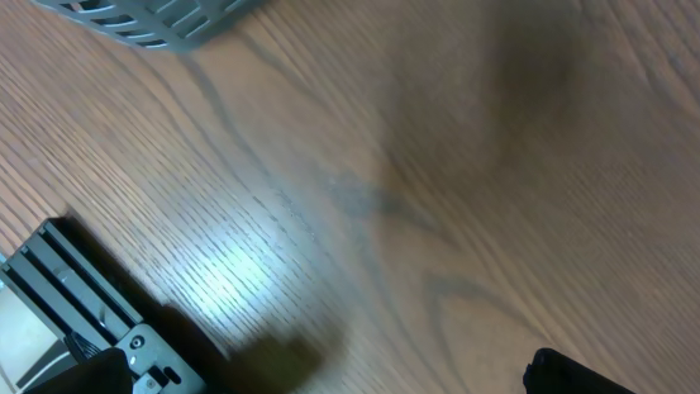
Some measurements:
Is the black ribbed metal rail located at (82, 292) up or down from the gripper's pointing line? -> For pointing at the black ribbed metal rail located at (82, 292), the required vertical shift in the gripper's own frame is down.
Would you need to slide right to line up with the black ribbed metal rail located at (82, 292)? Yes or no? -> No.
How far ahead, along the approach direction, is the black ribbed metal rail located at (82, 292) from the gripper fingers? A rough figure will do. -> The black ribbed metal rail located at (82, 292): 19 centimeters.
